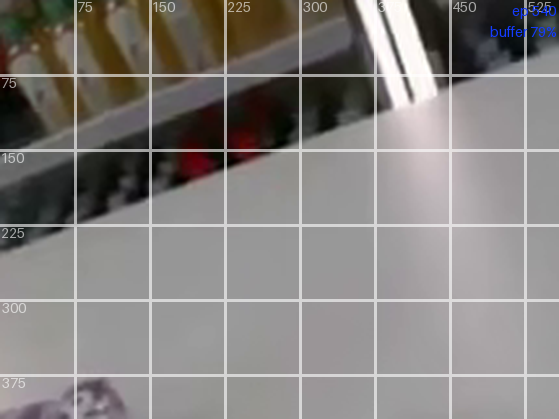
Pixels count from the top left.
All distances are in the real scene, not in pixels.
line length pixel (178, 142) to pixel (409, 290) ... 99 centimetres
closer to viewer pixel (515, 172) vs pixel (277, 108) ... pixel (515, 172)
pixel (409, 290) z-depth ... 37 centimetres
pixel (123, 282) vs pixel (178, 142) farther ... pixel (178, 142)
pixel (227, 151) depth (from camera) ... 119 centimetres
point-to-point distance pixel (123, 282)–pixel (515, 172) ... 23 centimetres
